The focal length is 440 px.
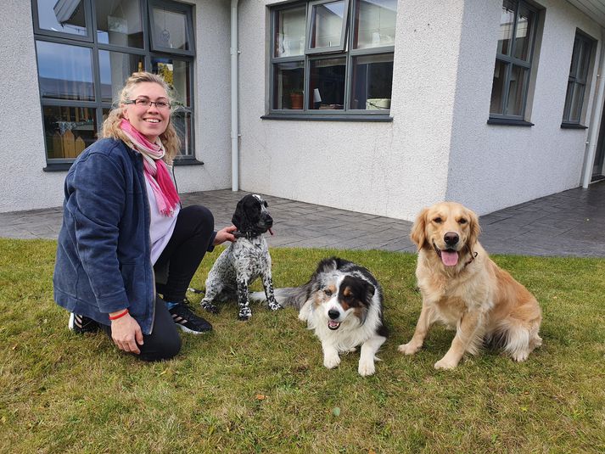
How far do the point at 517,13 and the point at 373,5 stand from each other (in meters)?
2.42

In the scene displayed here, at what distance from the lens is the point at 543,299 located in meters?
3.72

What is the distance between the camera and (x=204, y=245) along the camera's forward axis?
3.16 m

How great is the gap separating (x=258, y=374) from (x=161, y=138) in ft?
5.44

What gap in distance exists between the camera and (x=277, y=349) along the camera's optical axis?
2.86m

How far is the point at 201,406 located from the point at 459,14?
566 cm

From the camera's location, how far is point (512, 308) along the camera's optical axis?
2.81 metres

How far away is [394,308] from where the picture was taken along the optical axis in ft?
11.7

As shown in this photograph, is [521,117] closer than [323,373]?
No

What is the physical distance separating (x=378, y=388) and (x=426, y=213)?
3.52 ft

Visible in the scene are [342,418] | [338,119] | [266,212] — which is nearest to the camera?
[342,418]

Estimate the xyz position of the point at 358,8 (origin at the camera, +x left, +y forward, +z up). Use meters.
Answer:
(-0.89, 6.95, 3.48)

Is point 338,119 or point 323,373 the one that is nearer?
point 323,373

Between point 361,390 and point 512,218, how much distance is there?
5699 mm

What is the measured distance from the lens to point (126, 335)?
2.34 meters

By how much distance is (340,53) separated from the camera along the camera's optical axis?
7.21 m

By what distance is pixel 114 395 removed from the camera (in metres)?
2.28

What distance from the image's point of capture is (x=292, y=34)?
795 cm

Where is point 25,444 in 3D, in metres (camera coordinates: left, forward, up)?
(1.22, 1.92, -0.96)

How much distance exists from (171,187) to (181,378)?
1.19 m

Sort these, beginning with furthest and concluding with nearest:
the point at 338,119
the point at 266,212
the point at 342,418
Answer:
the point at 338,119 > the point at 266,212 > the point at 342,418

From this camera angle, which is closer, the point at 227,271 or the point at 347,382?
the point at 347,382

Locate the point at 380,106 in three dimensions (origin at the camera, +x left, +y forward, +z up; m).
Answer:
(-1.22, 6.83, 1.89)
